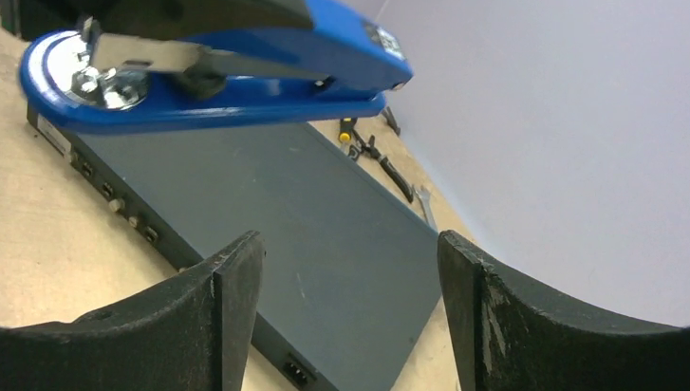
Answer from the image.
Please compare the point at 370,127 and the point at 237,82 and say which is nearer to the camera.
(A) the point at 370,127
(B) the point at 237,82
(B) the point at 237,82
Let me know the depth of the point at 247,209.
(A) 0.422 m
(B) 0.204 m
(C) 0.098 m
(A) 0.422 m
From the viewpoint of this shot, is the point at 500,156 under 0.3 m away?
(A) Yes
(B) No
(B) No
The point at 238,27 vs the point at 420,227: is the first one nearer the camera?
(A) Yes
(B) No
(A) Yes
